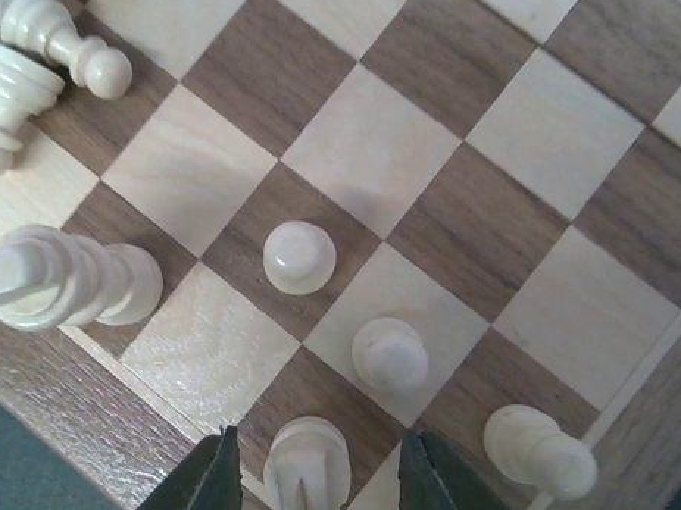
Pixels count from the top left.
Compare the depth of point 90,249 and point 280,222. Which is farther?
Point 280,222.
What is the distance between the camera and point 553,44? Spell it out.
Five inches.
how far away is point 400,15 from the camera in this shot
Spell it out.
Five inches.
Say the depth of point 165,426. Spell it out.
Five inches.
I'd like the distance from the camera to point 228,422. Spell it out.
Five inches.
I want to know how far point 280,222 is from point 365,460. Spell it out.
Two inches.
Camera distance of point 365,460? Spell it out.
Five inches.
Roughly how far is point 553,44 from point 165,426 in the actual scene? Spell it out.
Five inches.
